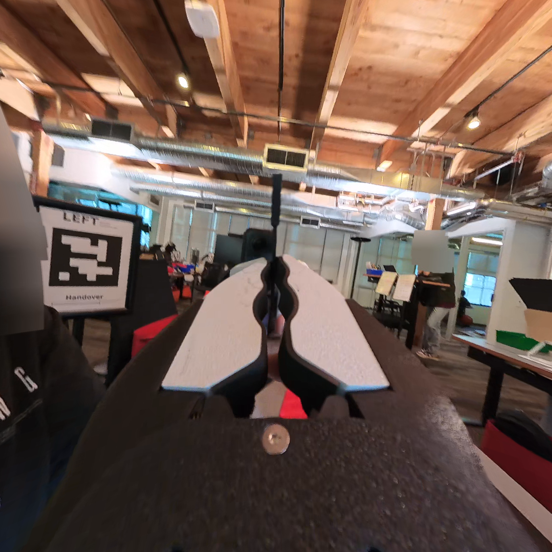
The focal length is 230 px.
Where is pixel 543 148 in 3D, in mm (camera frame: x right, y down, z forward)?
(4091, -1952, 3545)

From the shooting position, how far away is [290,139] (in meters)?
4.221

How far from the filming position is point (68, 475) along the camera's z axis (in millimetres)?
47

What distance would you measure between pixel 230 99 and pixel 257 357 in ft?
12.147

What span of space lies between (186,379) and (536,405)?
4.073m

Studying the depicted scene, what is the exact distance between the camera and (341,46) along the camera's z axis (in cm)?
205.6

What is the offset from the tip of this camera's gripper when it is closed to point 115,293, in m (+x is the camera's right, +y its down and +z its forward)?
(-0.484, 0.061, 0.554)

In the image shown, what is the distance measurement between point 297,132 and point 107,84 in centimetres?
295.1

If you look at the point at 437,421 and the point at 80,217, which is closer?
the point at 437,421

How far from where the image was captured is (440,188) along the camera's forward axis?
148.45 inches

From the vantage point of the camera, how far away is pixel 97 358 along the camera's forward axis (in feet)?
7.224

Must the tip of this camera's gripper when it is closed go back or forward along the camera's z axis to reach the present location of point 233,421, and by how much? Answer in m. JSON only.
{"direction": "back", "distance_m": 0.091}

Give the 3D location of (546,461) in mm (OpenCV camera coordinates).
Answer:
(1458, 1003, 1250)

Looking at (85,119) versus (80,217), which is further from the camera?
(85,119)

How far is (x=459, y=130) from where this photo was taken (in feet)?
11.236

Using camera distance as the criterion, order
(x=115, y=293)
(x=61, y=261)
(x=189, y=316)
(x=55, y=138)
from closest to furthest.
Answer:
(x=189, y=316) < (x=61, y=261) < (x=115, y=293) < (x=55, y=138)

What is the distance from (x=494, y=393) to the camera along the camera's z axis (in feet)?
6.453

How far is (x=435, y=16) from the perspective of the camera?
2.054 meters

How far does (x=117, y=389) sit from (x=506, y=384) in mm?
4574

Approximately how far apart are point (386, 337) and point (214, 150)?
13.849 feet

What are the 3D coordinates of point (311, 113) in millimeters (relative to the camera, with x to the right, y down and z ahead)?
(538, -2474, 3537)

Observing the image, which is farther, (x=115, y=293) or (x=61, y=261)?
(x=115, y=293)

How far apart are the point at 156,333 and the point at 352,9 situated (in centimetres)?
263.9

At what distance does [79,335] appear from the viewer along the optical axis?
67.3cm

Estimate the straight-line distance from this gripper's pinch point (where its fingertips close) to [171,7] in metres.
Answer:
3.563

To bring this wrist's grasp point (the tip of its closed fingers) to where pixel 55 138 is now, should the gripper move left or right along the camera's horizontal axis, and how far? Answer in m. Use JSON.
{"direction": "left", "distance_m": 3.650}

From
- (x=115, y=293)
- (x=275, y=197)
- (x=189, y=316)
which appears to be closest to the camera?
(x=189, y=316)
